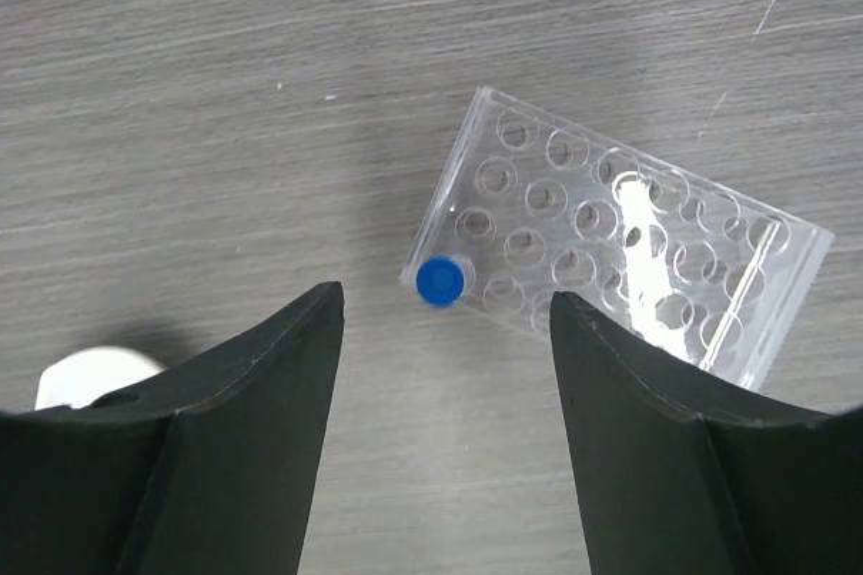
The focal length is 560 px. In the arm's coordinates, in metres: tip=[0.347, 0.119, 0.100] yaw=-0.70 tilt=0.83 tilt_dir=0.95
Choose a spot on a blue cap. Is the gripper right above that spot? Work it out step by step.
Blue cap: at (441, 278)
Where the gripper would land: (443, 306)
Offset right in the picture ≈ 0.000 m
Offset up in the picture ≈ 0.008 m
Picture right, in the arm's axes = (cos(yaw), sin(yaw)) = (cos(-0.70), sin(-0.70)) = (0.765, -0.644)
Picture up, in the arm's axes = (-sin(yaw), cos(yaw)) = (0.644, 0.765)
Move = offset right × picture right + offset up × picture up = 0.000 × (0.765, -0.644) + 0.008 × (0.644, 0.765) = (0.005, 0.006) m
Goal = tip + move = (0.347, 0.119) + (0.005, 0.006) = (0.352, 0.125) m
Length of the move = √(0.005² + 0.006²) = 0.008 m
Lined up (within 0.02 m)? 0.008 < 0.02, so yes
